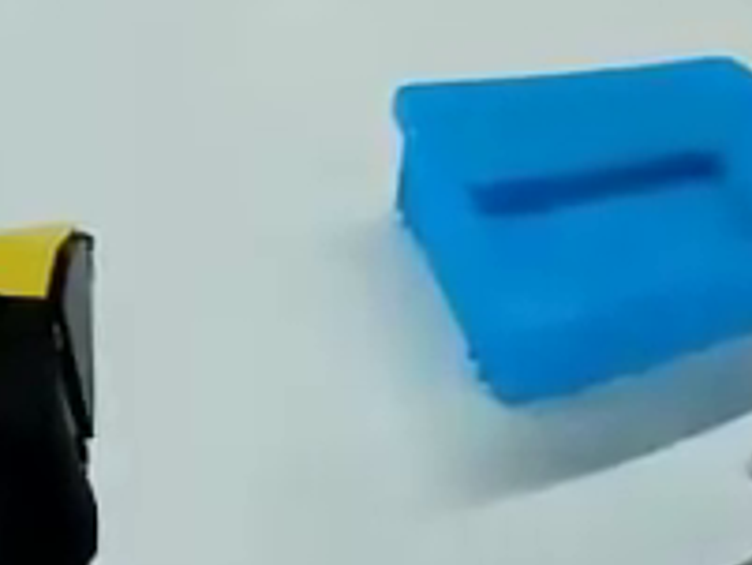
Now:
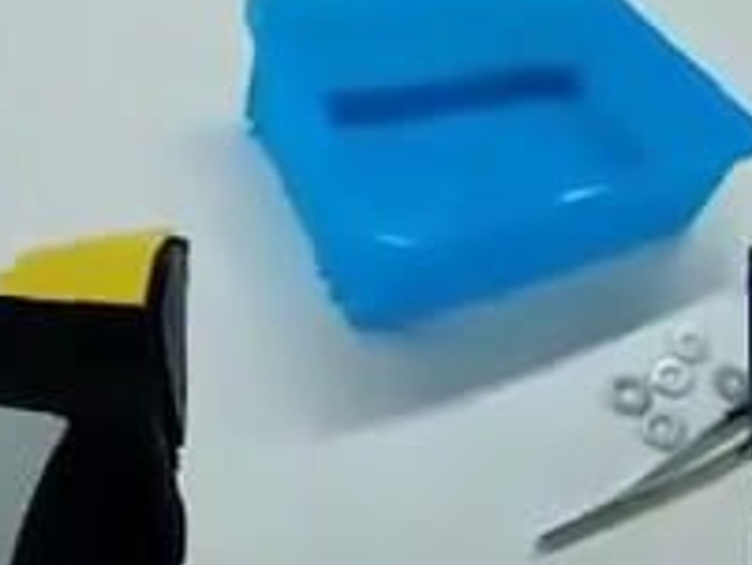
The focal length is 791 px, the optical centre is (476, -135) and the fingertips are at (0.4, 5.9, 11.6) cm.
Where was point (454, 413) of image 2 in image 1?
[598, 482]
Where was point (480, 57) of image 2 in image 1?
[624, 145]
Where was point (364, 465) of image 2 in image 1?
[508, 532]
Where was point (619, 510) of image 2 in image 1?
out of view
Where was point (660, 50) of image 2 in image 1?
out of view
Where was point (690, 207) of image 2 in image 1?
out of view
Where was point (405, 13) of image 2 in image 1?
[548, 105]
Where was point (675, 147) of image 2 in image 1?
out of view
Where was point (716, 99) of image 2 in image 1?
out of view
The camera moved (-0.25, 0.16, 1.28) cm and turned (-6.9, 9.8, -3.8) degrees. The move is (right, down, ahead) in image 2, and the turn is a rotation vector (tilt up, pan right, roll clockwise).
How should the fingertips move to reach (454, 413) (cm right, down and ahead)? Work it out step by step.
Same point in image 1: (598, 482)
Lens distortion: too large to triangulate
Depth ~ 19.0 cm
Right of the camera ~ -0.6 cm
Down from the camera ~ 15.9 cm
From the fingertips = (right, down, depth) - fingertips = (-0.6, 15.9, 19.0) - (0.4, 5.9, 11.6) = (-1.0, 10.0, 7.4) cm
Would closing now pinch that exact spot? no
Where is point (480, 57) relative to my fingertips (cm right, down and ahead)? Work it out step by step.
Same point in image 1: (624, 145)
Lens distortion: too large to triangulate
Depth ~ 33.3 cm
Right of the camera ~ 0.2 cm
Down from the camera ~ 8.3 cm
From the fingertips = (right, down, depth) - fingertips = (0.2, 8.3, 33.3) - (0.4, 5.9, 11.6) = (-0.2, 2.4, 21.7) cm
Would closing now pinch that exact spot? no
